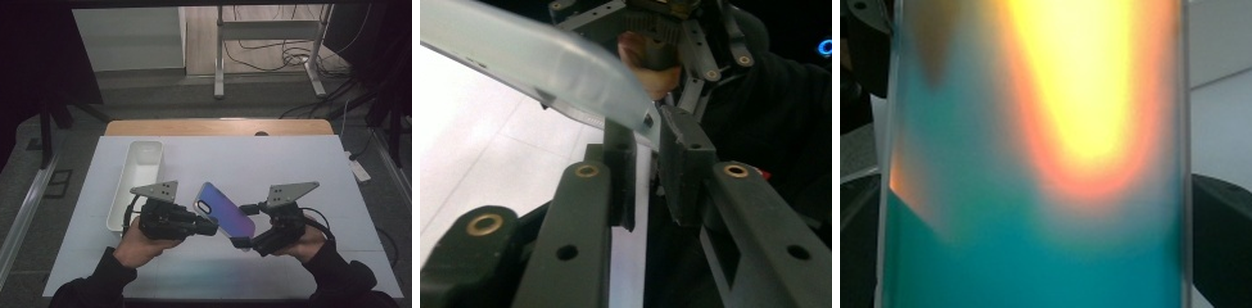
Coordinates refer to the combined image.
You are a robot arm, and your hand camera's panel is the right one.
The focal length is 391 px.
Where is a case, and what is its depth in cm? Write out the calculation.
Position in the image: (1034, 233)
Endpoints: (884, 179), (1190, 179)
Size in the image = 1190 − 884 = 306 px
True size ≈ 6.6 cm
Depth = focal length × true size ÷ size in the image = 391 × 6.6 ÷ 306 = 8.4 cm
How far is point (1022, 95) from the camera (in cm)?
8.5
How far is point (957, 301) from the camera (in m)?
0.081
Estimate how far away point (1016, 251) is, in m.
0.082
